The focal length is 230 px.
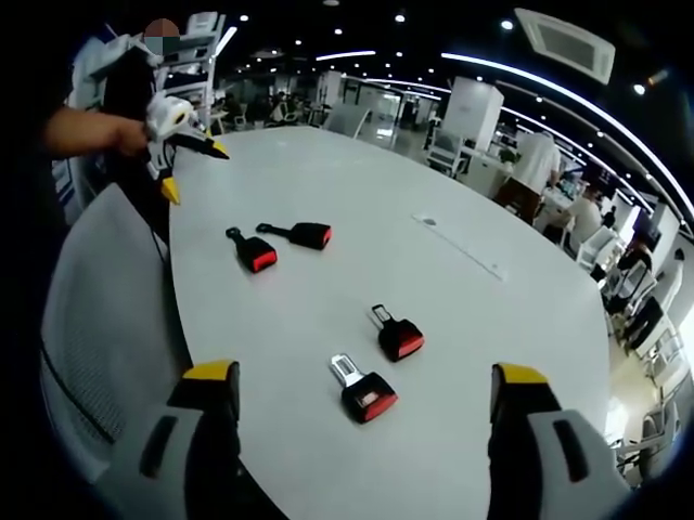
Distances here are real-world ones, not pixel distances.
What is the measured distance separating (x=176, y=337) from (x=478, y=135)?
561.4 centimetres

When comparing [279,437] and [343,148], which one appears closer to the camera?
[279,437]

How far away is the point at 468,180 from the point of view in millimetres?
2822

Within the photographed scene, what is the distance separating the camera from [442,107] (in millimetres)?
4714

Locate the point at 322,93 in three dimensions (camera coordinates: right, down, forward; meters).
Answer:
(-0.877, -4.634, 4.892)

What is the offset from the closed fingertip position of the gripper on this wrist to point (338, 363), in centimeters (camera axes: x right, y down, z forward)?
(-2.4, 5.9, 13.8)

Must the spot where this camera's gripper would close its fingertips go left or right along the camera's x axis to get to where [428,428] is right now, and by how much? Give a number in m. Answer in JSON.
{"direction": "right", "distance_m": 0.082}

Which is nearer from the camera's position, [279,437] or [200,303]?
[279,437]

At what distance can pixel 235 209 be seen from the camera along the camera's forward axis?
49.8 centimetres

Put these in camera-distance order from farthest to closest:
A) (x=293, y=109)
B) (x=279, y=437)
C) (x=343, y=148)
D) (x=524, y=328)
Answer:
(x=293, y=109)
(x=343, y=148)
(x=524, y=328)
(x=279, y=437)

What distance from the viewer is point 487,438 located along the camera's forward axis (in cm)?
19.3

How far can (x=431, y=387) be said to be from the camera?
0.825 ft

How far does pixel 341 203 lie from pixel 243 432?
0.548 m

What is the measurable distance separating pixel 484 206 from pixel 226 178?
0.999m

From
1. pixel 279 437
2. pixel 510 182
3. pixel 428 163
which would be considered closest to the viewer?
pixel 279 437

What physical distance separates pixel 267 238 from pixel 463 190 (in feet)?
2.961

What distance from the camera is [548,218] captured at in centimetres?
199.5

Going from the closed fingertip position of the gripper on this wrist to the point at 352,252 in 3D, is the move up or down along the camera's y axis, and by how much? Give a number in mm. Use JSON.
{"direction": "up", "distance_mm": 84}

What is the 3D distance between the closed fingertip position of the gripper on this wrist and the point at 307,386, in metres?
0.145

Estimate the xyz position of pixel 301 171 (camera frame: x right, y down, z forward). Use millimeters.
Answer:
(-189, -332, 754)

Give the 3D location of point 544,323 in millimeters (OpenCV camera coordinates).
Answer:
(420, 130, 365)

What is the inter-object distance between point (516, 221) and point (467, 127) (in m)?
4.746

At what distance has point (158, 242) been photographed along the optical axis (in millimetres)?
336

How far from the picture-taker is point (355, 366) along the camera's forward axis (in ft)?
0.862

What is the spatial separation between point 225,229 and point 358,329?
1.151ft

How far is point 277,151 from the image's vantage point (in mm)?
956

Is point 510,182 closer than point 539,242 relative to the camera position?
No
